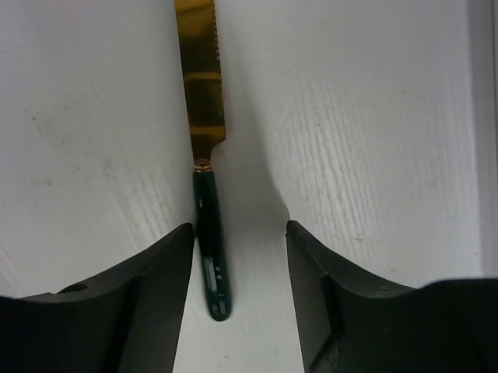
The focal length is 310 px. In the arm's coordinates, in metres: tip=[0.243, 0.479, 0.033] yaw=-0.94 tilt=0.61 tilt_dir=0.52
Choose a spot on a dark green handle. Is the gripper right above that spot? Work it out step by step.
Dark green handle: at (210, 233)
Going straight down, the gripper lands at: (239, 224)
Gap right in the image ≈ -0.014 m
Gap up in the image ≈ -0.002 m
Image right, in the arm's axes = (cos(yaw), sin(yaw)) = (cos(-0.94), sin(-0.94)) = (0.590, -0.808)
Image up, in the arm's axes = (-sin(yaw), cos(yaw)) = (0.808, 0.590)
Move = gap right * image right + gap up * image up = -0.014 * (0.590, -0.808) + (-0.002) * (0.808, 0.590) = (-0.010, 0.010) m
New position = tip + move = (0.243, 0.479) + (-0.010, 0.010) = (0.233, 0.489) m
Distance to move = sqrt((-0.010)^2 + 0.010^2) = 0.014 m
Lined up (within 0.02 m)? 0.014 < 0.02, so yes
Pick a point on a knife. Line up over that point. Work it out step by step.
Knife: at (196, 15)
Going straight down, the gripper lands at: (239, 224)
Gap right in the image ≈ -0.016 m
Gap up in the image ≈ 0.092 m
Image right, in the arm's axes = (cos(yaw), sin(yaw)) = (cos(-0.94), sin(-0.94)) = (0.590, -0.808)
Image up, in the arm's axes = (-sin(yaw), cos(yaw)) = (0.808, 0.590)
Move = gap right * image right + gap up * image up = -0.016 * (0.590, -0.808) + 0.092 * (0.808, 0.590) = (0.065, 0.067) m
New position = tip + move = (0.243, 0.479) + (0.065, 0.067) = (0.308, 0.546) m
Distance to move = sqrt(0.065^2 + 0.067^2) = 0.093 m
Lined up before moving (within 0.02 m)? 0.093 >= 0.02, so no
